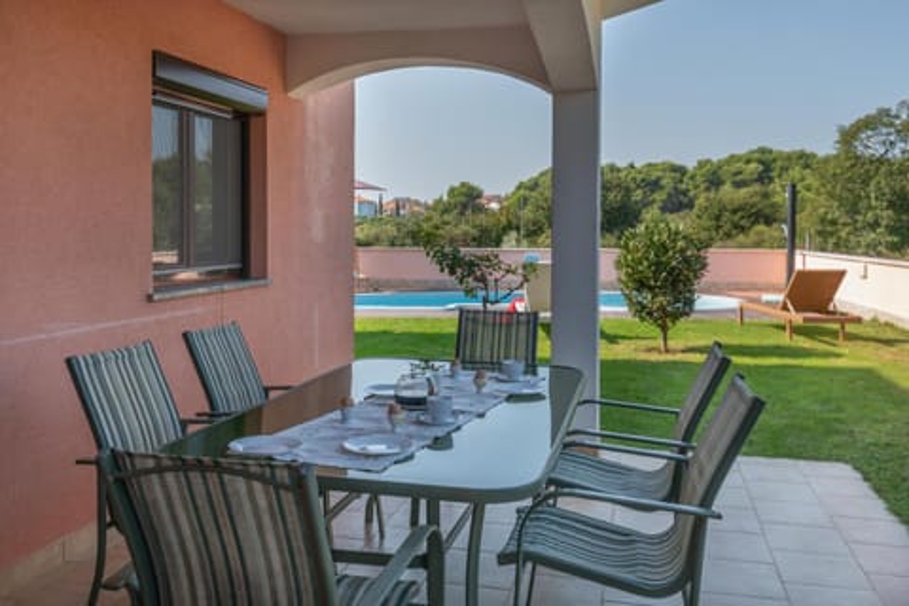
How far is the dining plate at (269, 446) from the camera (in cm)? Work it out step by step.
Endpoints: (228, 445), (299, 445)
True size ~ 19.9 cm
Size in pixels = 299 - 228 = 71 px
Focal length ~ 840 px
Distance = focal length * true size / size in pixels = 840 * 19.9 / 71 = 235.4 cm
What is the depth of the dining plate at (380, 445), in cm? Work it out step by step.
Endpoints: (341, 444), (410, 444)
True size ~ 19.4 cm
Size in pixels = 410 - 341 = 69 px
Distance = focal length * true size / size in pixels = 840 * 19.4 / 69 = 236.2 cm
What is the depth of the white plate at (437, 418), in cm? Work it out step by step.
Endpoints: (416, 418), (458, 419)
True size ~ 13.2 cm
Size in pixels = sqrt((458 - 416)**2 + (419 - 418)**2) = 42 px
Distance = focal length * true size / size in pixels = 840 * 13.2 / 42 = 264.0 cm
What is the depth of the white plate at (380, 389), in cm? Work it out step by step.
Endpoints: (365, 389), (394, 389)
True size ~ 11.2 cm
Size in pixels = 394 - 365 = 29 px
Distance = focal length * true size / size in pixels = 840 * 11.2 / 29 = 324.4 cm
